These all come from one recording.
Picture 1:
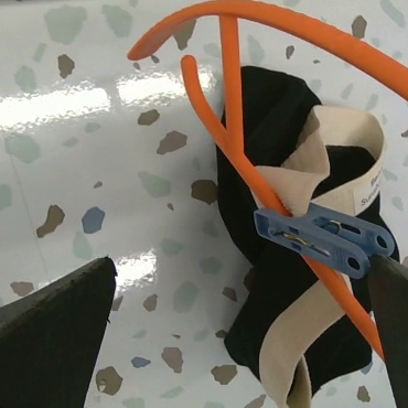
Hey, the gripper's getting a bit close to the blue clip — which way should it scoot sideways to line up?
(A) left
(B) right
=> B
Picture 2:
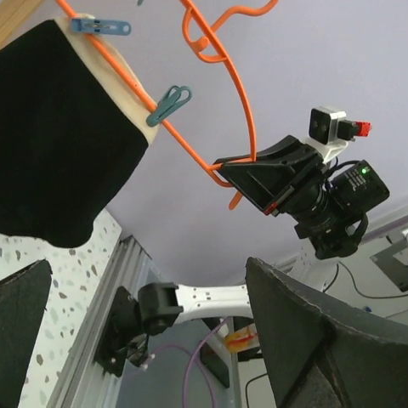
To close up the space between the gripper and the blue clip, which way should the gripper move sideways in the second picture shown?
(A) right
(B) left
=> B
